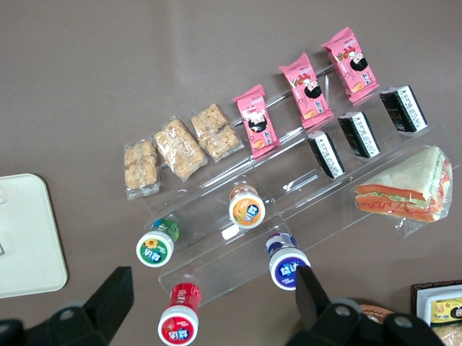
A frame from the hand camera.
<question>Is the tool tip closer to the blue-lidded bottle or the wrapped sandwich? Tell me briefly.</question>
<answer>The blue-lidded bottle is nearest.</answer>
